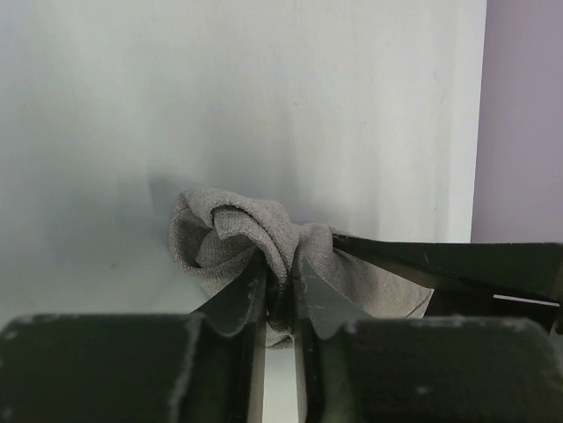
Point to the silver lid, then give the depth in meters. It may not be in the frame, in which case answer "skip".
skip
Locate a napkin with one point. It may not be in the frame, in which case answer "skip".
<229, 225>
